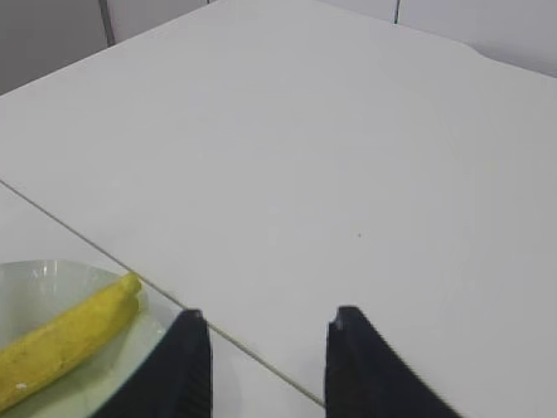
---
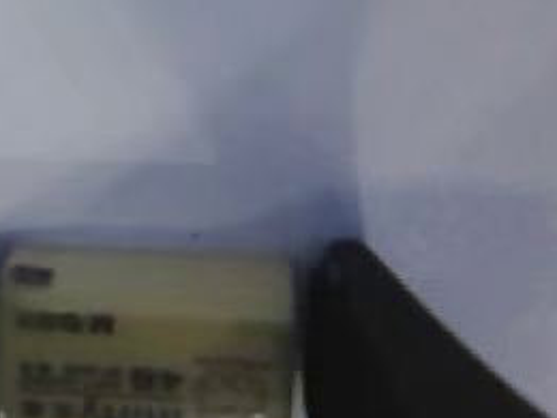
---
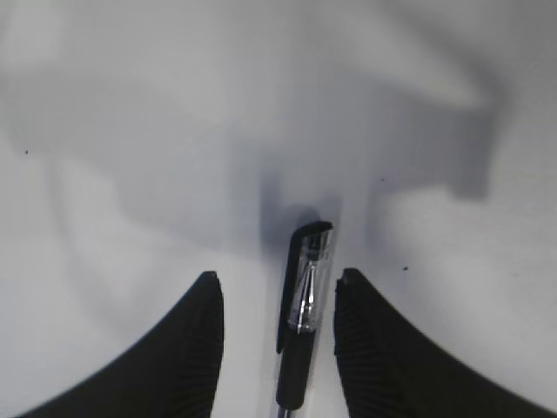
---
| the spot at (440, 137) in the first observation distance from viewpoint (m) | 0.707 |
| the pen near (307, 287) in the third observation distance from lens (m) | 0.142 |
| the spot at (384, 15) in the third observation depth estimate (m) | 0.122 |
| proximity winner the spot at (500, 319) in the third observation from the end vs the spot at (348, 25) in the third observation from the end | spot at (500, 319) in the third observation from the end |
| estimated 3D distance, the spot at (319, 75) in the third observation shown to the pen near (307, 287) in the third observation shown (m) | 0.068 |
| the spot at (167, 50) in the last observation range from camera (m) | 0.136 |
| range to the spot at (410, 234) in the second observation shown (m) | 0.119 |
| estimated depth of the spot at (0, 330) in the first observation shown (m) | 0.469 |
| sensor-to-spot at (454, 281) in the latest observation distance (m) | 0.139 |
